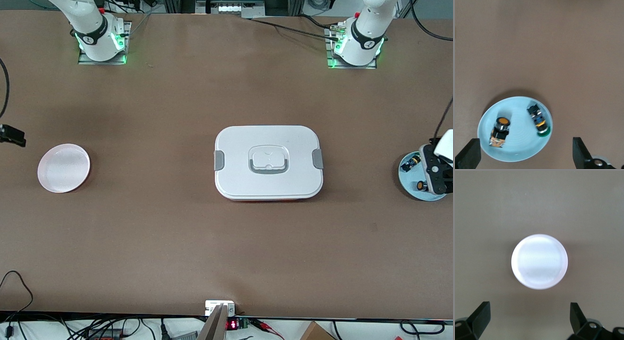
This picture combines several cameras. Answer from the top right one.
How far apart sideways are the gripper tips and the black switch at (539, 120), and in what direction? (Unit: millimeters)
=> 15 right
Can you see if the orange switch at (499, 131) is left of the fingertips? Write 1 for yes and 0 for no.
=> 1
Along the line the hand is pointing, how far ahead of the fingertips does the orange switch at (499, 131) lie? (Unit: millimeters)
=> 203
